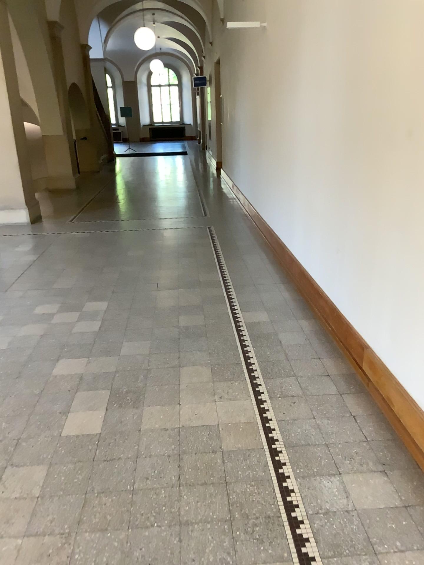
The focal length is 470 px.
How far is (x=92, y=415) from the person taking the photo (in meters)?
2.52

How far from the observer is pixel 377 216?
2.50m

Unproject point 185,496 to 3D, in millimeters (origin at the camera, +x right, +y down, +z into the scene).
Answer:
(-107, 923, 1972)

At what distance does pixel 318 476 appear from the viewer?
6.75 ft

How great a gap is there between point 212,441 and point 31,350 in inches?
62.7

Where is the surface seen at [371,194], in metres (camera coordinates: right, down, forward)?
(0.87, -0.45, 2.58)

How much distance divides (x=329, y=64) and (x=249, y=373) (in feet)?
6.89

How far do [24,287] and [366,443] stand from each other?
3441 mm

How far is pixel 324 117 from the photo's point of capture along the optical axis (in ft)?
10.9

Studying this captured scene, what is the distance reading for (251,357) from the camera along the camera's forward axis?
3076 millimetres

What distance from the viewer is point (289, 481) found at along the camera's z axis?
2033mm

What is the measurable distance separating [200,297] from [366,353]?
1.74m

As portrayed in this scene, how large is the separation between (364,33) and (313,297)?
1.89m

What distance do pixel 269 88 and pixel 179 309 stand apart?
2.63m

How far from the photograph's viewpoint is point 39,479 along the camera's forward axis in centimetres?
209

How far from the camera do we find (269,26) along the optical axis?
15.8 feet

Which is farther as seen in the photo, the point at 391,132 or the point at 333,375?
the point at 333,375

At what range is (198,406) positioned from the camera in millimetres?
2584

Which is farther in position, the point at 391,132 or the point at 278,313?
the point at 278,313

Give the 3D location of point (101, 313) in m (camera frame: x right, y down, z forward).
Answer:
(-0.89, 0.30, 3.82)

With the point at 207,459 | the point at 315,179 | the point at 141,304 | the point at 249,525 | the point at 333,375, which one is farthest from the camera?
the point at 141,304

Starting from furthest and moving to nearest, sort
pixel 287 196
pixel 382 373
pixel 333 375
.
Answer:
pixel 287 196, pixel 333 375, pixel 382 373

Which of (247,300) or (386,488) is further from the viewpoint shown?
(247,300)
